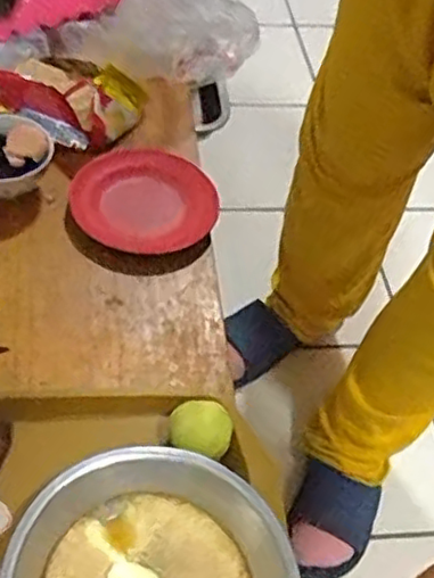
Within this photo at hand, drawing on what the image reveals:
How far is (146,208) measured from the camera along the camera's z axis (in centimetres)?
73.2

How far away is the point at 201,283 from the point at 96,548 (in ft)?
0.909

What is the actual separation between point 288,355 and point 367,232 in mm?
259

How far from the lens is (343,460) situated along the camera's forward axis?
93.9cm

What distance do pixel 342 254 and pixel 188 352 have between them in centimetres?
38.6

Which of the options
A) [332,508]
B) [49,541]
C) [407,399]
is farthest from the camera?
[332,508]

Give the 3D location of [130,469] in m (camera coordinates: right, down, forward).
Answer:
(-0.062, 0.129, 0.503)

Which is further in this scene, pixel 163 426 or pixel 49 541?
pixel 163 426

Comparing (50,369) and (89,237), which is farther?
(89,237)

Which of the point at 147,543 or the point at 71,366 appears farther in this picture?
the point at 71,366

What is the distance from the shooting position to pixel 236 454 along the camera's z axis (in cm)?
54.5

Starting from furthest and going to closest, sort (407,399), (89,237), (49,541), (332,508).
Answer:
(332,508) → (407,399) → (89,237) → (49,541)

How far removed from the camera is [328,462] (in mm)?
939

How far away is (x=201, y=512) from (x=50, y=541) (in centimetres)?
11.0

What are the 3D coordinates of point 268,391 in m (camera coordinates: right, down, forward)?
(0.077, 0.155, 1.080)

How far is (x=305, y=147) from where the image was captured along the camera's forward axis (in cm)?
80.3

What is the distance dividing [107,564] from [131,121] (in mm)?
509

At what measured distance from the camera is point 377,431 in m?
0.922

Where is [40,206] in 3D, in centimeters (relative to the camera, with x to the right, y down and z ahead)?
(-17.8, -8.3, 71.6)

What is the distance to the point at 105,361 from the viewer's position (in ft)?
2.013

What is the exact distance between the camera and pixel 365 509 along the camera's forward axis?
946 mm

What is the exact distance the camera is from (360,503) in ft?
3.116

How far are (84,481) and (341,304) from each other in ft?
2.032
